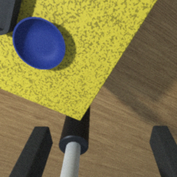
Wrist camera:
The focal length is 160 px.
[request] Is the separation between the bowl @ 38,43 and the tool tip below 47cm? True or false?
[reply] True.
